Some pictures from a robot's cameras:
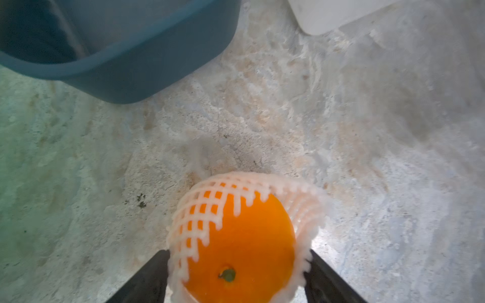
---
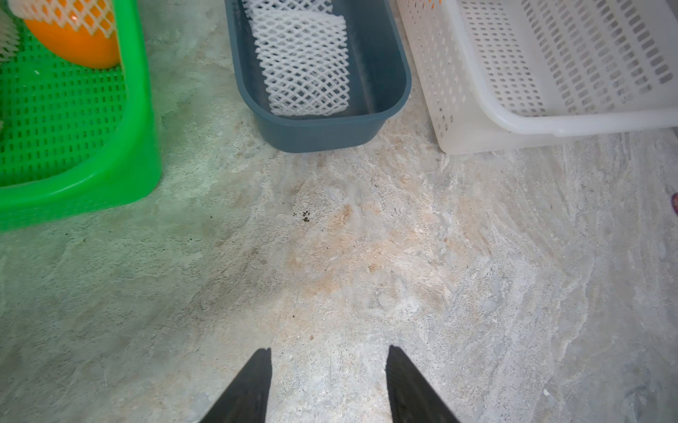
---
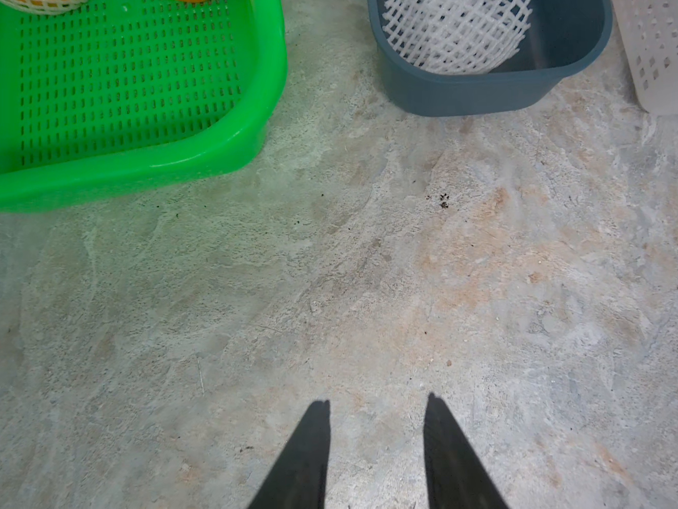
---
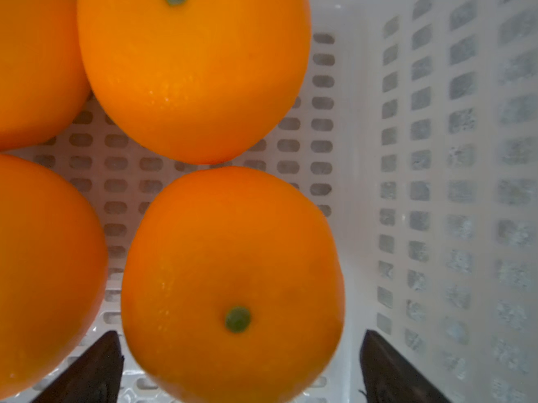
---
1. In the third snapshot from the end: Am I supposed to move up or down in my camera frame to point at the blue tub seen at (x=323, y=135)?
up
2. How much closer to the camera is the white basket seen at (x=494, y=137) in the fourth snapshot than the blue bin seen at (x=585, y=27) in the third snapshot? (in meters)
0.167
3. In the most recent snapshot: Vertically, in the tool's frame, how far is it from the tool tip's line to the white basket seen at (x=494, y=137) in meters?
up 0.065
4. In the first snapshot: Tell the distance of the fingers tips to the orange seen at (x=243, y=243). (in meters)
0.015
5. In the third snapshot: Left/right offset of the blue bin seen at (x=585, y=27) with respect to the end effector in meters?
right 0.146
